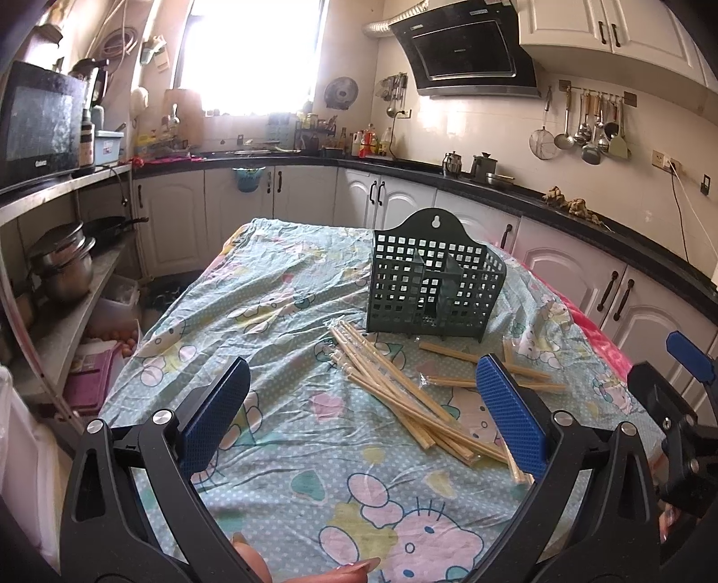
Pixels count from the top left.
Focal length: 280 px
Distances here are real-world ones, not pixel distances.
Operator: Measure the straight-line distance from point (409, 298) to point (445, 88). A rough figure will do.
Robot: 1.66 m
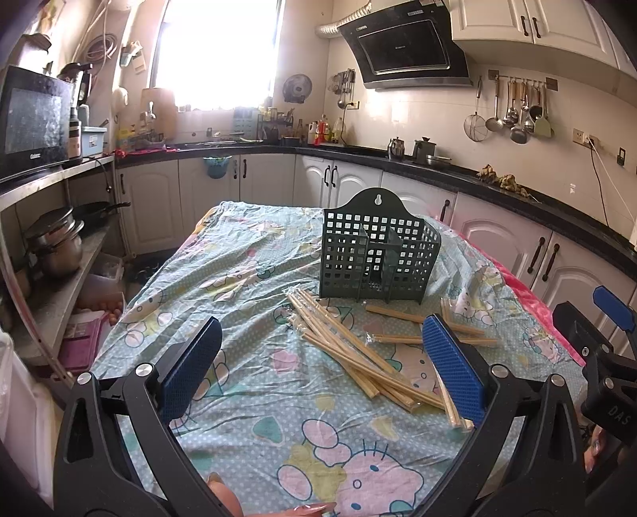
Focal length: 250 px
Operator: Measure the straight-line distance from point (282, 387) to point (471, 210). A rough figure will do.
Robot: 0.82 m
